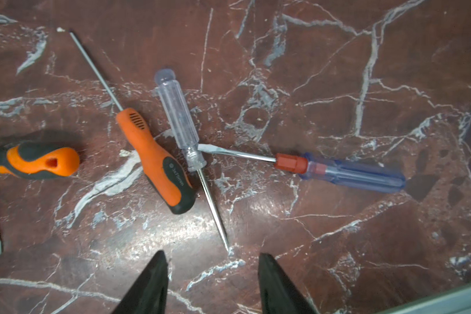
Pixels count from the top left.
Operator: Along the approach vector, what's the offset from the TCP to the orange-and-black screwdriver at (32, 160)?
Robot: About 5.7cm.
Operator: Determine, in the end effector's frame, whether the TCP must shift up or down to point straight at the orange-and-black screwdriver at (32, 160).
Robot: Up.
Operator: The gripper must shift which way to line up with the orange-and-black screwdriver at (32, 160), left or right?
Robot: Left.
